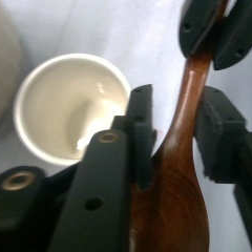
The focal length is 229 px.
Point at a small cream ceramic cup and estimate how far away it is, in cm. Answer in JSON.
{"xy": [69, 105], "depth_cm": 16.8}
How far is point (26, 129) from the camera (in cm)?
11.9
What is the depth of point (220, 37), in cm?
9.5
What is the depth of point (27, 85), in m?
0.123
